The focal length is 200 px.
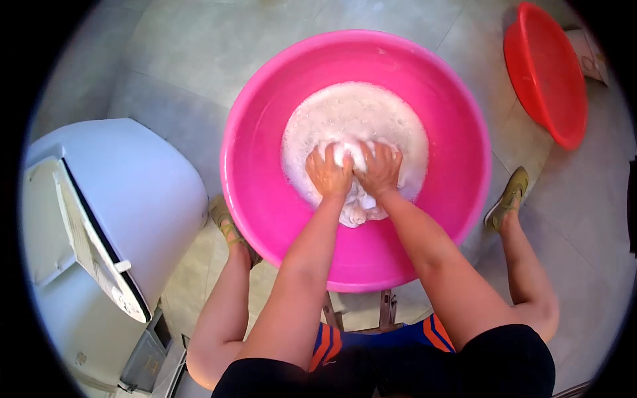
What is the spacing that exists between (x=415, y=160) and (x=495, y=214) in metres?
0.36

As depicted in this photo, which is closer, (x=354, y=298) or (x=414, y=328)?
(x=414, y=328)

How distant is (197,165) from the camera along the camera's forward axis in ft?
1.62

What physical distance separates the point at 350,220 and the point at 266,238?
9.07 inches

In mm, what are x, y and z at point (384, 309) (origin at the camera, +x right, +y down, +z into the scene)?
(155, 313, 545)

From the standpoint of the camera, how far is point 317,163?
0.44 metres

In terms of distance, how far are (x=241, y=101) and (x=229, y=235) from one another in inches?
15.39

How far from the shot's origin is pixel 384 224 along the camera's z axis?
530 millimetres

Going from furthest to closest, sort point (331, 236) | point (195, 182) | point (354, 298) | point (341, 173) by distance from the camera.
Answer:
point (354, 298) > point (195, 182) > point (341, 173) > point (331, 236)

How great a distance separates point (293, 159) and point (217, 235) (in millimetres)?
391

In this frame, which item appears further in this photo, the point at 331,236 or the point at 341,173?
the point at 341,173

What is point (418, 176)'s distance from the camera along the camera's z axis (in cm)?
47.2

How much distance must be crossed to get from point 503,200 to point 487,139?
397 mm

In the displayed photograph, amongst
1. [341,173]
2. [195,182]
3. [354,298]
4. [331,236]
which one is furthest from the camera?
[354,298]

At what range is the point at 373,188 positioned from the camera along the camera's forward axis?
45.1 centimetres

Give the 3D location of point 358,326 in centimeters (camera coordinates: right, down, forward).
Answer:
(11.1, 51.8, 76.2)

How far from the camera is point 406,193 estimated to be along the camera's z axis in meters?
0.50

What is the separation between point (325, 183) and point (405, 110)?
0.25 m

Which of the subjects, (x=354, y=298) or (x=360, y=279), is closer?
(x=360, y=279)

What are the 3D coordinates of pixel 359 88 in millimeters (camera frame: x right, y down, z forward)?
(59, -261, 390)

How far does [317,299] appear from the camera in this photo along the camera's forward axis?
0.27 meters

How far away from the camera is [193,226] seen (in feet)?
1.55

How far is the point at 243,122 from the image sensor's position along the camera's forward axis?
275 mm
